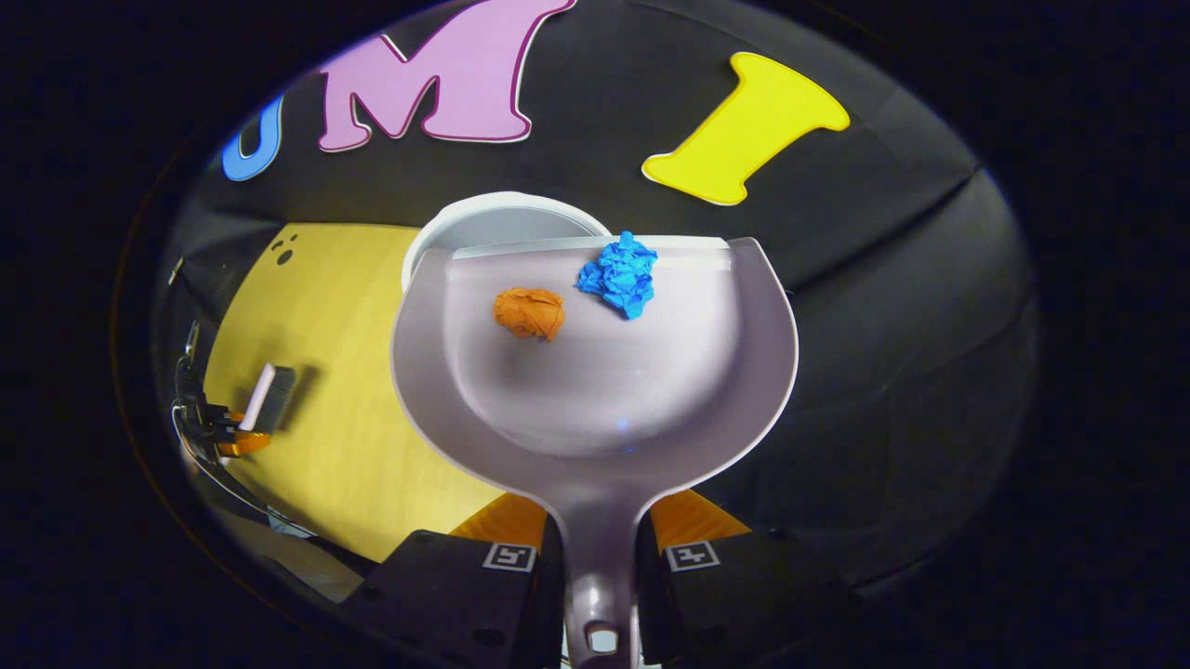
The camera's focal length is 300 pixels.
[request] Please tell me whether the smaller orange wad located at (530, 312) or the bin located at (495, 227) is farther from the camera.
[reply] The bin.
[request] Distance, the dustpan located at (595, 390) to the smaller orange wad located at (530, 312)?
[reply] ~2.4 inches.
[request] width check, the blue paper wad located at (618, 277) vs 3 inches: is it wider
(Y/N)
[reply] N.
